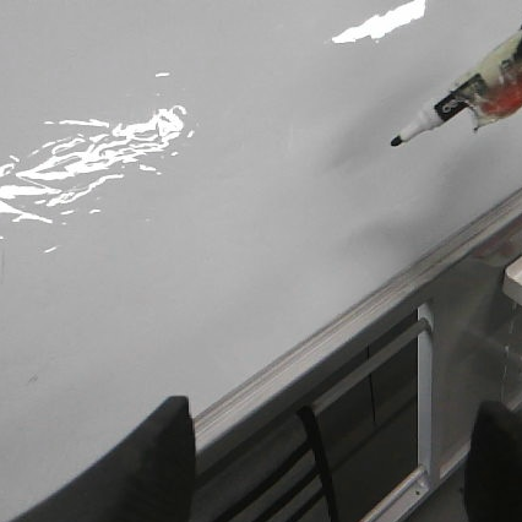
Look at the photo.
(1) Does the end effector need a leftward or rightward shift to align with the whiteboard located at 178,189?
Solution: left
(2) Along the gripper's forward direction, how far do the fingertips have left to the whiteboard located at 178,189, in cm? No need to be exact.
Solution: 24 cm
